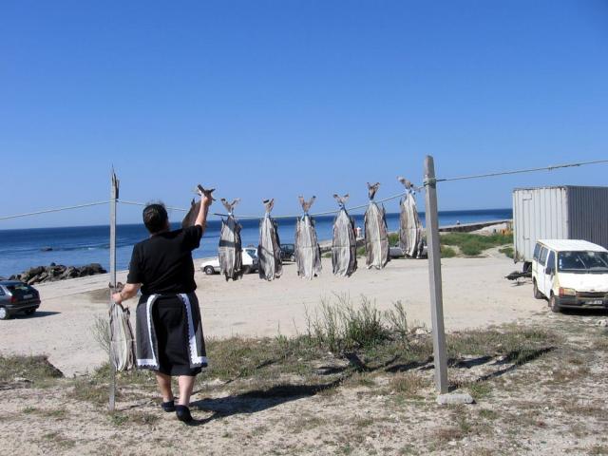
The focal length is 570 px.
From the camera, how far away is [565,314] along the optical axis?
48.4 ft

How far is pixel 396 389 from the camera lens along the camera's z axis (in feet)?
22.7

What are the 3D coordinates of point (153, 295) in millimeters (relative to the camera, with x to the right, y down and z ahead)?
(-1525, 688, 5793)

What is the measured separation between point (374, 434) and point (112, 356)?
3.16 meters

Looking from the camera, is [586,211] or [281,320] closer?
[281,320]

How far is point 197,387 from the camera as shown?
7.55 m

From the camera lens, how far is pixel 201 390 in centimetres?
732

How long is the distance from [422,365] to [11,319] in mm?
18622

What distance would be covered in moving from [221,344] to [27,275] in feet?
161

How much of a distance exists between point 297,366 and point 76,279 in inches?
1583

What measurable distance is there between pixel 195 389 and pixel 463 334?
547cm

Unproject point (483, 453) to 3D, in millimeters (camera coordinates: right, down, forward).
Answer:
(1556, 1961, 4973)

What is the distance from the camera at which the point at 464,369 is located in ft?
26.1

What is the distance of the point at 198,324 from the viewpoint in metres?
5.85

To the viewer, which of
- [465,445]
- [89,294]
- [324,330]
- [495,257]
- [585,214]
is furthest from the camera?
[495,257]

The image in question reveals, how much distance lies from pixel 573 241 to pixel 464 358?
10.5 metres

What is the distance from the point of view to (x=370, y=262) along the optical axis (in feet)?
29.3

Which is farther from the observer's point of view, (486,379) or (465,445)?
(486,379)

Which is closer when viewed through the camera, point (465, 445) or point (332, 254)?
point (465, 445)

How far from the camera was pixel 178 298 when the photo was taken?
19.0ft

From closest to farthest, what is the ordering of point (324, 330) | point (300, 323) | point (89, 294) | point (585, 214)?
point (324, 330), point (300, 323), point (585, 214), point (89, 294)

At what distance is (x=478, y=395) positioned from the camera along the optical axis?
21.9 ft

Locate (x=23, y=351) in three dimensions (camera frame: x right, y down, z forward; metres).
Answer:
(-6.78, 2.97, 13.81)
